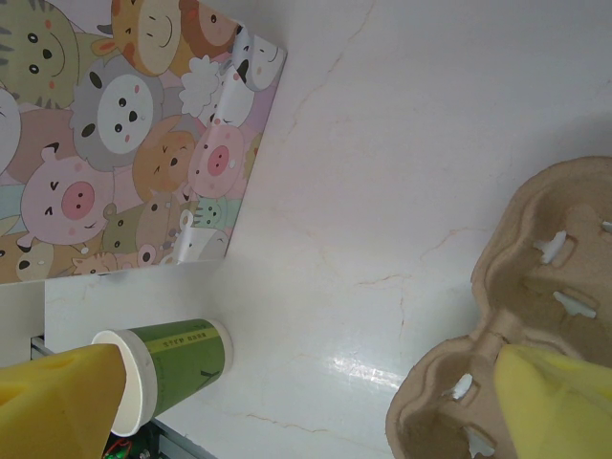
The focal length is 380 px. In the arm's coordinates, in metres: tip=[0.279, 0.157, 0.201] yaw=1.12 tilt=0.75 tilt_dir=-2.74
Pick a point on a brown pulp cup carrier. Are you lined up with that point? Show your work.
Brown pulp cup carrier: at (540, 277)
Going straight down, the gripper lands at: (473, 280)
Gap right in the picture ≈ 0.039 m
Gap up in the picture ≈ 0.004 m
Picture right, in the arm's axes = (cos(yaw), sin(yaw)) = (cos(1.12), sin(1.12)) = (0.436, 0.900)
Picture up, in the arm's axes = (-sin(yaw), cos(yaw)) = (-0.900, 0.436)
Move = gap right * picture right + gap up * picture up = 0.039 * (0.436, 0.900) + 0.004 * (-0.900, 0.436) = (0.013, 0.037) m
Target = tip + move = (0.279, 0.157) + (0.013, 0.037) = (0.292, 0.194) m
Length of the move = sqrt(0.013^2 + 0.037^2) = 0.039 m
Lined up (within 0.02 m)? 0.039 >= 0.02, so no
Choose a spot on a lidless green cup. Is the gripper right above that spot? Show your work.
Lidless green cup: at (175, 359)
Going straight down, the gripper lands at: (473, 280)
Gap right in the picture ≈ -0.223 m
Gap up in the picture ≈ -0.079 m
Picture right, in the arm's axes = (cos(yaw), sin(yaw)) = (cos(1.12), sin(1.12)) = (0.436, 0.900)
Picture up, in the arm's axes = (-sin(yaw), cos(yaw)) = (-0.900, 0.436)
Move = gap right * picture right + gap up * picture up = -0.223 * (0.436, 0.900) + (-0.079) * (-0.900, 0.436) = (-0.026, -0.235) m
Target = tip + move = (0.279, 0.157) + (-0.026, -0.235) = (0.253, -0.078) m
Length of the move = sqrt((-0.026)^2 + (-0.235)^2) = 0.236 m
Lined up (within 0.02 m)? 0.236 >= 0.02, so no
